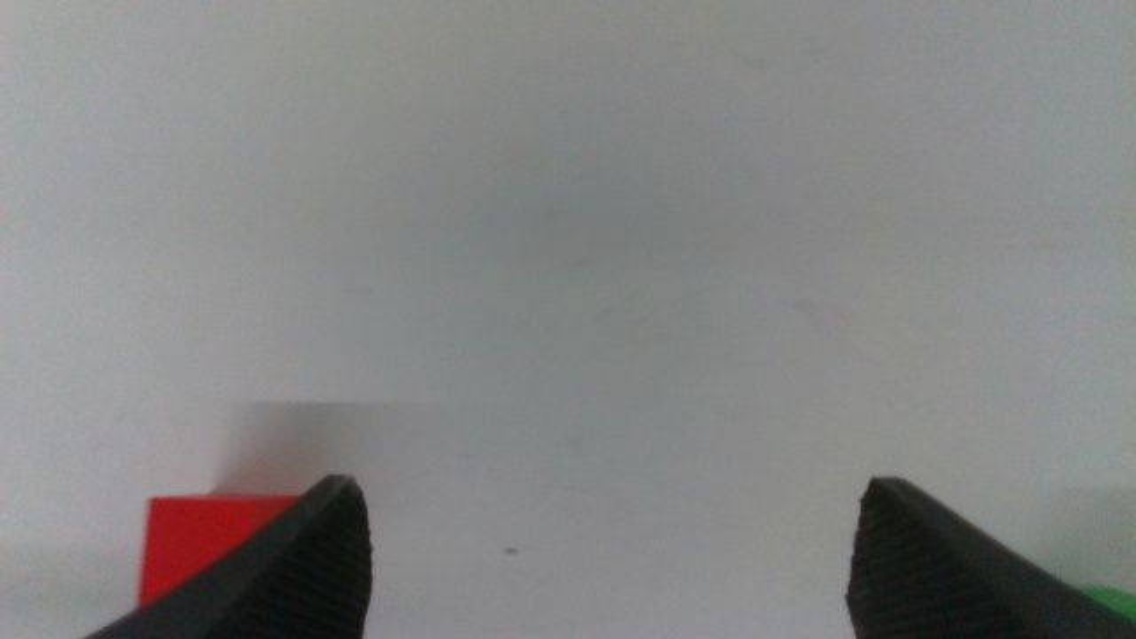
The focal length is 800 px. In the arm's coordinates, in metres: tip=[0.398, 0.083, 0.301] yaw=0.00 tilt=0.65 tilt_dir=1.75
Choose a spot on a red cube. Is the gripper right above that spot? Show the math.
Red cube: pixel (205, 540)
Going straight down, the gripper lands at: (660, 552)
Offset right in the image ~ -0.193 m
Offset up in the image ~ 0.005 m
Image right, in the arm's axes = (cos(yaw), sin(yaw)) = (cos(0.00), sin(0.00)) = (1.000, 0.000)
Image up, in the arm's axes = (-sin(yaw), cos(yaw)) = (0.000, 1.000)
Move = offset right * image right + offset up * image up = -0.193 * (1.000, 0.000) + 0.005 * (0.000, 1.000) = (-0.193, 0.005) m
Goal = tip + move = (0.398, 0.083) + (-0.193, 0.005) = (0.205, 0.088) m
Distance to move = sqrt((-0.193)**2 + 0.005**2) = 0.193 m
Lined up (within 0.02 m)? 0.193 >= 0.02, so no
